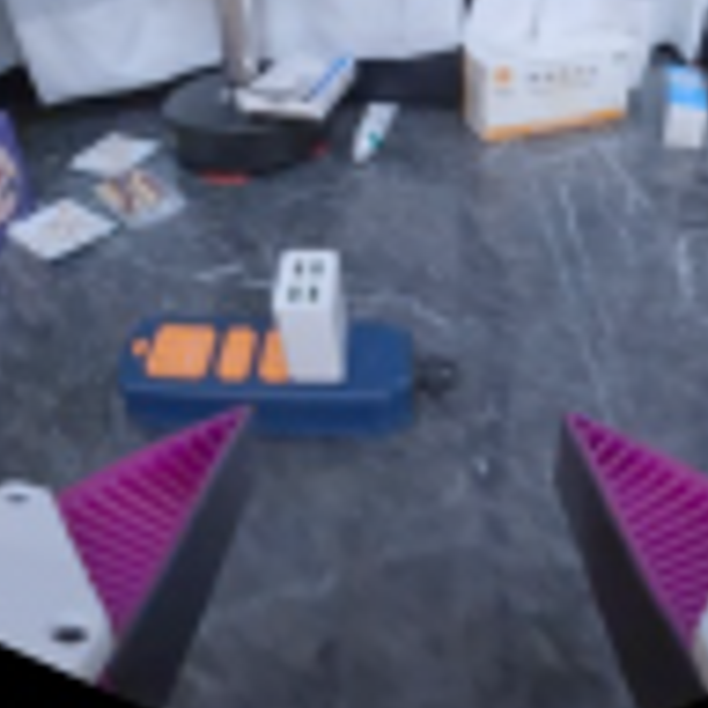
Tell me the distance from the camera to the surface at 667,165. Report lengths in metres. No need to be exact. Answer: roughly 0.53m
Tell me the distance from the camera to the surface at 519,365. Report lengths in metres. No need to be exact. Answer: roughly 0.38m
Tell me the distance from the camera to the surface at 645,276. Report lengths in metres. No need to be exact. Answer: roughly 0.42m
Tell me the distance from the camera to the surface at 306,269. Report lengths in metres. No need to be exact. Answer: roughly 0.32m
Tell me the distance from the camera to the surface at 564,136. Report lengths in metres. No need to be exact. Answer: roughly 0.58m
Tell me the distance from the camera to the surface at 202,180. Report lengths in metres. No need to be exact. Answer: roughly 0.56m
